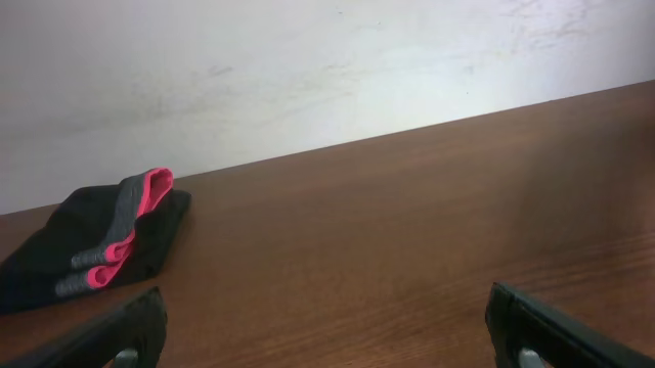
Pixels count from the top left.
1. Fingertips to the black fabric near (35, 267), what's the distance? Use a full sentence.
From the end effector fingertips to the black fabric it is 41.3 cm.
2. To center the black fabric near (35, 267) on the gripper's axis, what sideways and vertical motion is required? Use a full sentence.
The alignment correction needed for the black fabric near (35, 267) in the tool frame is 31.6 cm to the left and 16.4 cm down.
